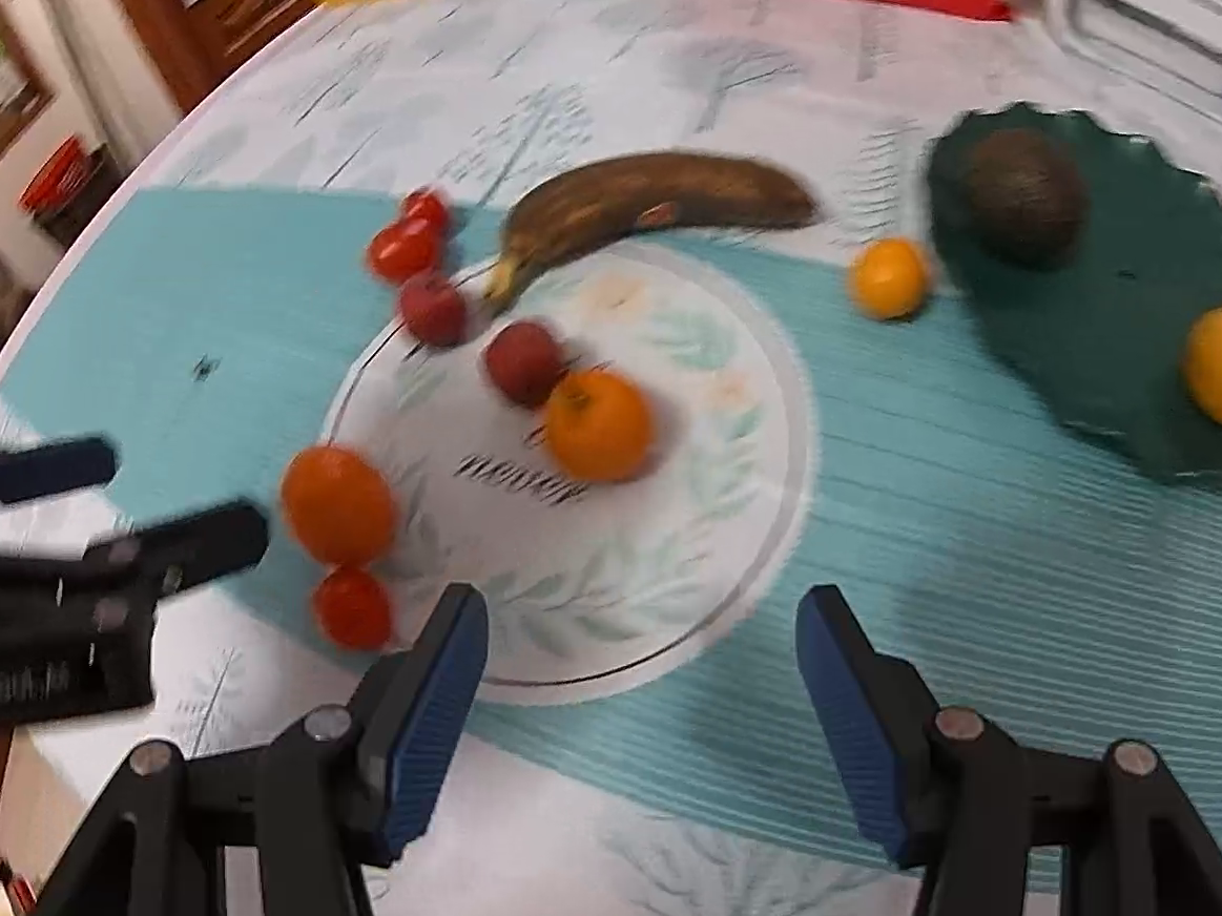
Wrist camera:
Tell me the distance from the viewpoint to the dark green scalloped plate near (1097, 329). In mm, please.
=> roughly 232 mm
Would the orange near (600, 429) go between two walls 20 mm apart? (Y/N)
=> N
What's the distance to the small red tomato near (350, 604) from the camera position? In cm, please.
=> roughly 19.3 cm
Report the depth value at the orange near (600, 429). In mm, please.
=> roughly 207 mm
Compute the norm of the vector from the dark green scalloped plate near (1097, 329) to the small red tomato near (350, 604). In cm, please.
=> roughly 32.0 cm
